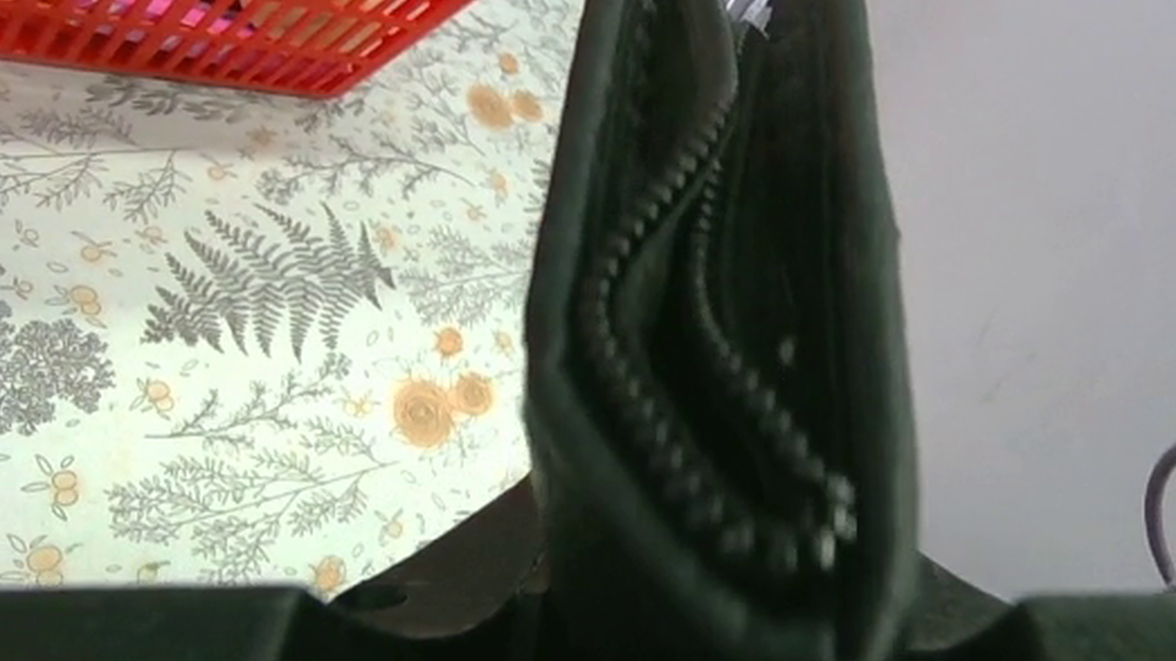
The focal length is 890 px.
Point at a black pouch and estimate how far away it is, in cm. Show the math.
Pixel: (720, 412)
Opposite edges: (529, 318), (900, 311)
Size in pixels = √((900 - 529)² + (318 - 311)²) = 371 px
True size ≈ 2.9 cm
Distance = focal length · true size / size in pixels = 890 · 2.9 / 371 = 7.0 cm
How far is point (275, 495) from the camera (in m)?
0.481
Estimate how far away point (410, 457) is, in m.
0.546
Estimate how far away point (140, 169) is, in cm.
48.7
